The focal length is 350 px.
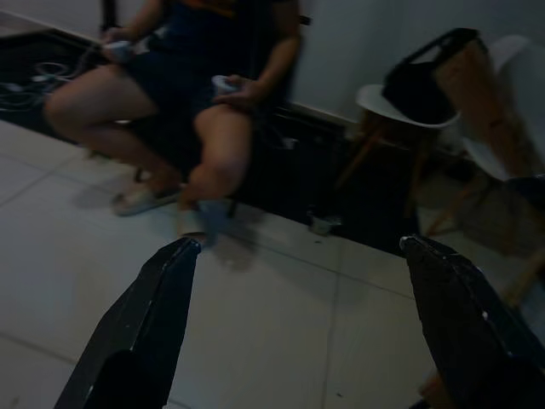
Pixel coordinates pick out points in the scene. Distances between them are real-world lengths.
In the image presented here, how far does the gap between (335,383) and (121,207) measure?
2.747ft

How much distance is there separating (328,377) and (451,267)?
0.934m

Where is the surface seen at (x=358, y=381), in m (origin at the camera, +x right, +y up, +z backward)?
(0.217, -0.471, -0.915)

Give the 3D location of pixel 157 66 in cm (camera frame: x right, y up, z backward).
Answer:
(-34.7, 39.4, -100.8)

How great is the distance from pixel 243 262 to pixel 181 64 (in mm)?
630

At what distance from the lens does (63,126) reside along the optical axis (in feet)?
3.145

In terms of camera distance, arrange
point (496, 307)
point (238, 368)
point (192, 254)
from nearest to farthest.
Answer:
point (496, 307) < point (192, 254) < point (238, 368)

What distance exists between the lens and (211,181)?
0.925m

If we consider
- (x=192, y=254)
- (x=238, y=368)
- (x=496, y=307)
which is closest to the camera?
(x=496, y=307)

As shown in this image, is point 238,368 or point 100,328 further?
point 238,368

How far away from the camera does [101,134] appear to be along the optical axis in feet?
3.308

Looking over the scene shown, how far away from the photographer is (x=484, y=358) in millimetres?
71

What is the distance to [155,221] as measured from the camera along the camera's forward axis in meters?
1.142

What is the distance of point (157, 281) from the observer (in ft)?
0.265

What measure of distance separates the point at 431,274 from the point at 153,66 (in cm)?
107.1

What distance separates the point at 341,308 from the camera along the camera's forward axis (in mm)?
1070

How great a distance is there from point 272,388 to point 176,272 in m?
0.882

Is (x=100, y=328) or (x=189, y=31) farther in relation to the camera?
(x=189, y=31)

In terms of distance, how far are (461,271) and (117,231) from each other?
3.710 feet

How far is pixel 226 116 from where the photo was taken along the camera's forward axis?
3.129ft

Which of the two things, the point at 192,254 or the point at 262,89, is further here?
the point at 262,89

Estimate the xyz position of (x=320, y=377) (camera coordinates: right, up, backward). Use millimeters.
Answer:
(114, -452, -896)

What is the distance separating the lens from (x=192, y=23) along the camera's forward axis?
102.9 centimetres
